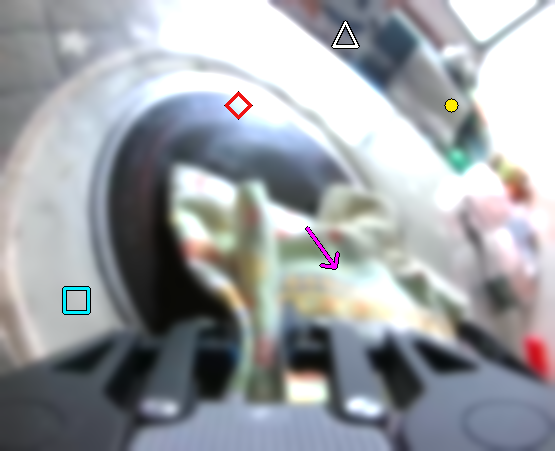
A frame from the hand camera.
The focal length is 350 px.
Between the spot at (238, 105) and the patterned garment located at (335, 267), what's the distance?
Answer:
0.140 m
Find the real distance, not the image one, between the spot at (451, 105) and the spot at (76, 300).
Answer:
2.255 m
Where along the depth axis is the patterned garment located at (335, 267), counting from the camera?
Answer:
0.202 m
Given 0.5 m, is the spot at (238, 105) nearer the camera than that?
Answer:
Yes
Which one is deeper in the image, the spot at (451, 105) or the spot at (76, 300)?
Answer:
The spot at (451, 105)
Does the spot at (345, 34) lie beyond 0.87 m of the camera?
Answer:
Yes
